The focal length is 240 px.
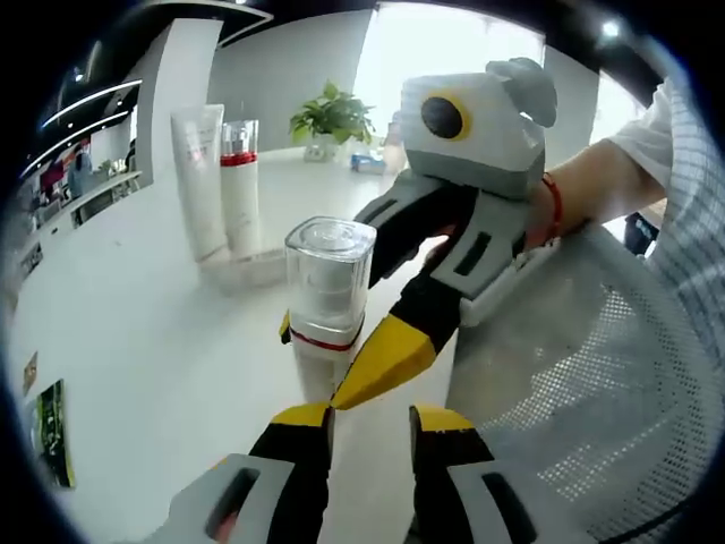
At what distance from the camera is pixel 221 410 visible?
127mm

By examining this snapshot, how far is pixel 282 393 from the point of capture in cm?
15.0

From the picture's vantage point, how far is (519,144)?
0.246 ft

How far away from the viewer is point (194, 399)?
12.6cm

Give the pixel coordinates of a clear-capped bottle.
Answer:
[326,297]

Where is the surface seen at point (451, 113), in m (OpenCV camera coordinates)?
(0.034, -0.080, 0.079)

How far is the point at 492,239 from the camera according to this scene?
96mm

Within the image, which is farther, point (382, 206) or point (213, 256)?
point (213, 256)

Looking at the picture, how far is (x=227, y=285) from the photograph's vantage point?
0.729 ft

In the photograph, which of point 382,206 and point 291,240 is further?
point 382,206

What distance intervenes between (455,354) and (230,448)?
19.6cm

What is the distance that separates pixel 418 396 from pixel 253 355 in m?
0.132

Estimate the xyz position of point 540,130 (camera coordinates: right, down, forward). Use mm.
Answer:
(84, -83, 76)

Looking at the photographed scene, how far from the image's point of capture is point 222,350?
164mm

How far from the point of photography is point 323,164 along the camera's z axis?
81.9 cm

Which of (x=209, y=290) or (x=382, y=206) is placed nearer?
(x=382, y=206)

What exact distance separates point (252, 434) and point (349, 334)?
0.107m

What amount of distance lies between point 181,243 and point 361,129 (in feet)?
2.893
